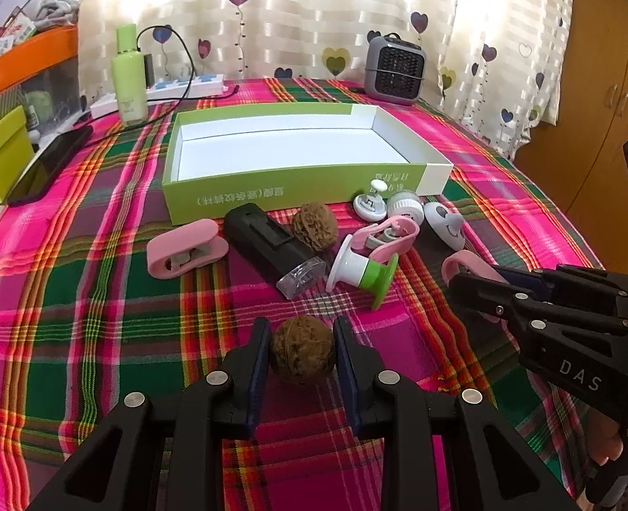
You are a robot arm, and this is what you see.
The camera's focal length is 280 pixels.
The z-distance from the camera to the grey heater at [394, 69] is 41cm.
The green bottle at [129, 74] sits 25cm from the camera.
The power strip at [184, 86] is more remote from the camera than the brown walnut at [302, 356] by 27cm.
